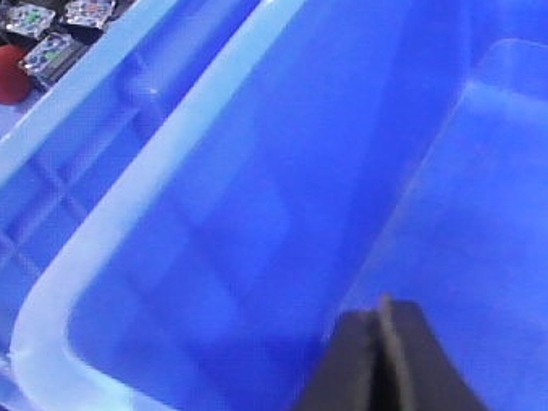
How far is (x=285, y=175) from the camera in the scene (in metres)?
0.293

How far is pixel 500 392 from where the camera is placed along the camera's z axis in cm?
33.5

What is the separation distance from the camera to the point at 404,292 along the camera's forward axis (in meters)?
0.368

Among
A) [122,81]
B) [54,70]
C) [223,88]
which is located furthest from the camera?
[54,70]

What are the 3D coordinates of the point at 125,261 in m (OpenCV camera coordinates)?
(-0.041, 0.015, 0.233)

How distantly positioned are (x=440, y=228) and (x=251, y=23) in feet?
0.536

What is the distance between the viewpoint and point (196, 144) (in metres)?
0.244

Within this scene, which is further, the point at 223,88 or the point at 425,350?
the point at 223,88

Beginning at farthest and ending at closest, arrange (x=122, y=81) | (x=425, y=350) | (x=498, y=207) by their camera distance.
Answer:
(x=498, y=207), (x=122, y=81), (x=425, y=350)

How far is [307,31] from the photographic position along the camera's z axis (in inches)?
10.92

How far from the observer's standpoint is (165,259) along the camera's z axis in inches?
9.76

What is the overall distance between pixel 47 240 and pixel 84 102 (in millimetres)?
53

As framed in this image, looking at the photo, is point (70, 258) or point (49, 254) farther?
point (49, 254)

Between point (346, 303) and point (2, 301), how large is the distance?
5.85 inches

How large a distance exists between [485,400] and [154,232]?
17.3 cm

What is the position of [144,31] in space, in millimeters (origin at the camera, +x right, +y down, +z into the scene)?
(-44, -60, 280)

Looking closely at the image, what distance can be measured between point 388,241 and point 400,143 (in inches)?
1.91

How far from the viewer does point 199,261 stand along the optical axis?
263mm

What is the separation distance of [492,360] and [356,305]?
6.6 cm

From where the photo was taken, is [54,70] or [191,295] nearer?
[191,295]

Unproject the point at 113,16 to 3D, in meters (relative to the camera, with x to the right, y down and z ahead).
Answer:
(-0.097, -0.116, 0.497)

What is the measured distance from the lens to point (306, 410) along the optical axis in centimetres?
8.7

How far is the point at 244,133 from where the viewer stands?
0.864 ft
